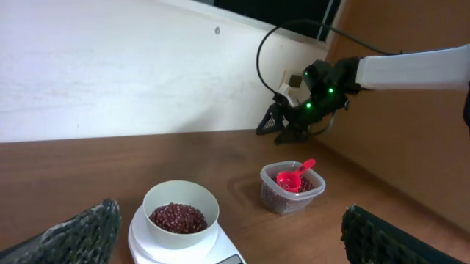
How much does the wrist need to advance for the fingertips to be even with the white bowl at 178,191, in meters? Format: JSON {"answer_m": 0.269}
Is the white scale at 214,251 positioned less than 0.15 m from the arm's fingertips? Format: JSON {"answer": false}
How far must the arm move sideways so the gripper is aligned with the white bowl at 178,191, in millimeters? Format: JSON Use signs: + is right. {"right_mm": -103}
